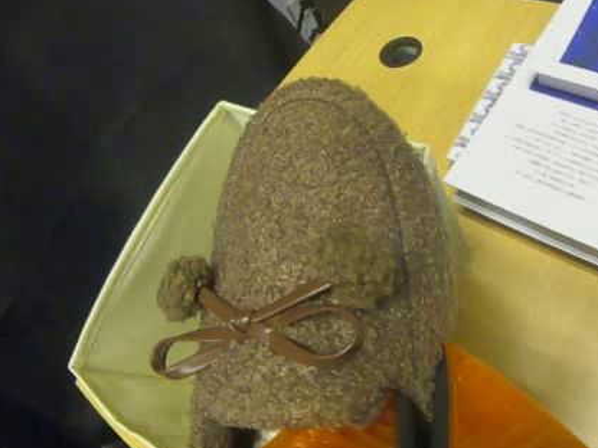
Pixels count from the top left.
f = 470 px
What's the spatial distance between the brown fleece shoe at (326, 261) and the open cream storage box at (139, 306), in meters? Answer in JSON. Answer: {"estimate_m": 0.289}
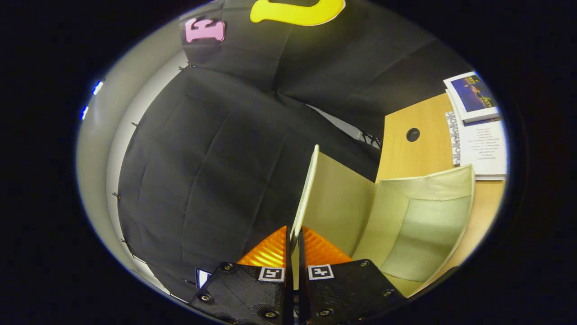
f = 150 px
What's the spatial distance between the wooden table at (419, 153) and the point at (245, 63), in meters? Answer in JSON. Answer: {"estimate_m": 0.903}
